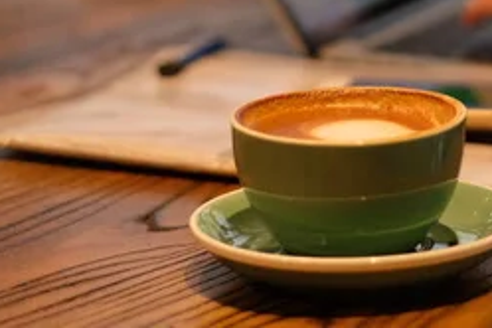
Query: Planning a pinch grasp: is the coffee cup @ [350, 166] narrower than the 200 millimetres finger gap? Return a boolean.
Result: True
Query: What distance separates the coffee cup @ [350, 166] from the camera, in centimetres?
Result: About 127.0 centimetres from the camera.
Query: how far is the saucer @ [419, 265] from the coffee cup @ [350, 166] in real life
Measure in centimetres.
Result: Approximately 5.4 centimetres.
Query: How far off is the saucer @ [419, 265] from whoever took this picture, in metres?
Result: 1.274 metres from the camera.
